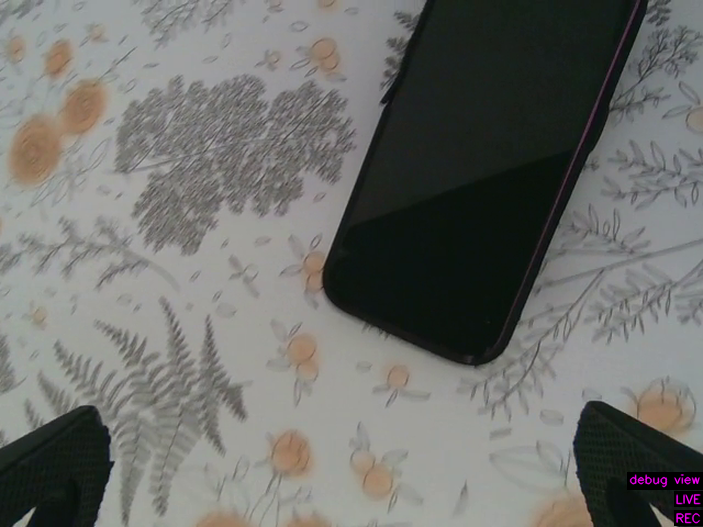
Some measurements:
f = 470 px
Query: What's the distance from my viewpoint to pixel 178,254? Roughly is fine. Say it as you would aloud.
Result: Nine inches
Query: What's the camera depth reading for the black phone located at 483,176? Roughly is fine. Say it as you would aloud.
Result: Seven inches
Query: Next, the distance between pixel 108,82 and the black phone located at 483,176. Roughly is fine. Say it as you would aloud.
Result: Eight inches
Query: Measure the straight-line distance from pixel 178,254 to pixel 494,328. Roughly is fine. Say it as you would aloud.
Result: Six inches
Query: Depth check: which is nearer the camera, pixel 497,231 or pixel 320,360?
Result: Pixel 497,231
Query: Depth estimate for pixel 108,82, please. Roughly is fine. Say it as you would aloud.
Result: Ten inches
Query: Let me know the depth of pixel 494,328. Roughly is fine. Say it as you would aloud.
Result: Seven inches
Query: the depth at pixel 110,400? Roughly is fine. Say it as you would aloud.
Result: Nine inches
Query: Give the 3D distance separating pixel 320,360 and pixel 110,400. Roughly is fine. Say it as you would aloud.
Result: Four inches
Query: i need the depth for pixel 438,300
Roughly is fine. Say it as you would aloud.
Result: Seven inches
